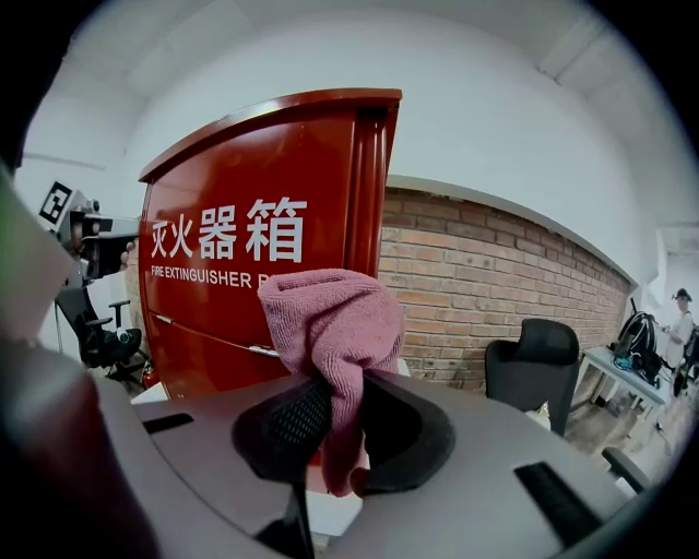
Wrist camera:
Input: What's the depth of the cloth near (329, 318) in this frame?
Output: Roughly 91 mm.
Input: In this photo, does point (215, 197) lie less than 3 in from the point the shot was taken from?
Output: No.
